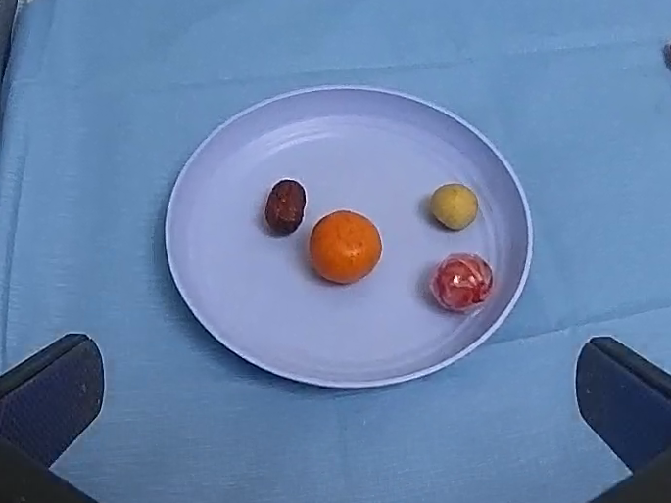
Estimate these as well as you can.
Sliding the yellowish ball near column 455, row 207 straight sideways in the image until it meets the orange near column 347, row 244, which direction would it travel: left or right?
left

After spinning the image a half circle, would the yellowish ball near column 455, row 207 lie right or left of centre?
left

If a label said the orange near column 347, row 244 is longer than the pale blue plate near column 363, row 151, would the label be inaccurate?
yes

